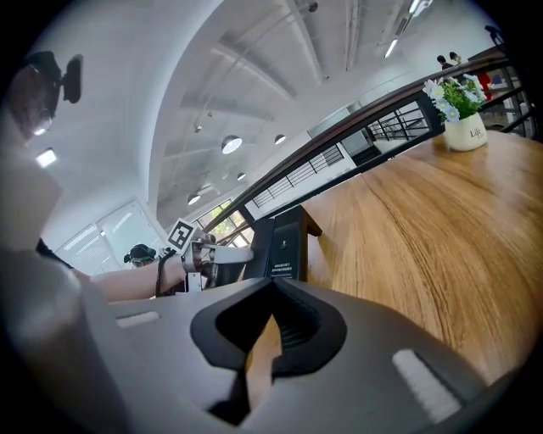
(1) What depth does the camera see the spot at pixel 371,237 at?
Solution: 203 mm
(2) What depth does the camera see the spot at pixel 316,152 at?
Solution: 515 mm
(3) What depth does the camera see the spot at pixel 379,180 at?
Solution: 323 mm
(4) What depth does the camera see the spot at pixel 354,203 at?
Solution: 332 mm
